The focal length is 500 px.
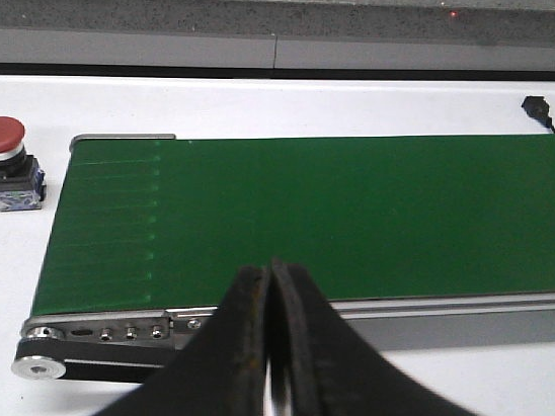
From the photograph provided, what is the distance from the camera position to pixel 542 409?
1.133 feet

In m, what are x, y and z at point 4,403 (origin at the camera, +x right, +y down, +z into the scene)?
(-0.172, 0.123, 0.318)

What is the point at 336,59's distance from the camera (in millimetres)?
564

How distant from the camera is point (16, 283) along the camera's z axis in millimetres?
373

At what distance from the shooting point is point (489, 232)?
35.4cm

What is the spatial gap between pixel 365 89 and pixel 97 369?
416 millimetres

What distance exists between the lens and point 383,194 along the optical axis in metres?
0.369

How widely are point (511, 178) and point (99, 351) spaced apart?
31.8cm

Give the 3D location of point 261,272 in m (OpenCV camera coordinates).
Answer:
(-0.004, 0.015, 0.113)

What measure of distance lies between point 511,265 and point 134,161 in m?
0.275

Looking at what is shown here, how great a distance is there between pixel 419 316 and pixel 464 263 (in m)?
0.046

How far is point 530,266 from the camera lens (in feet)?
1.104

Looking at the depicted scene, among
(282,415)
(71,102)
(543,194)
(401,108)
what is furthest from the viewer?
(401,108)

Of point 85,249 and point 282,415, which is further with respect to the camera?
point 85,249

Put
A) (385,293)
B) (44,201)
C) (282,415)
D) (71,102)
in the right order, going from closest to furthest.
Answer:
1. (282,415)
2. (385,293)
3. (44,201)
4. (71,102)

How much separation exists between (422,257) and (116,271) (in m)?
0.198

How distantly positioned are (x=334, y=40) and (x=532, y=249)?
305 mm

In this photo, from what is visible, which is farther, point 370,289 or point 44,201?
point 44,201

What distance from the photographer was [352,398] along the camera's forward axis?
2.63 inches

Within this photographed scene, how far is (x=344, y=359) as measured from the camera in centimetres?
7.7

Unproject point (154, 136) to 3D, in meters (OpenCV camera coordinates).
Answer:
(-0.097, -0.057, 0.389)

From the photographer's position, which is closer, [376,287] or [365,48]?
[376,287]

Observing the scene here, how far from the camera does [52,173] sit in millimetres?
449
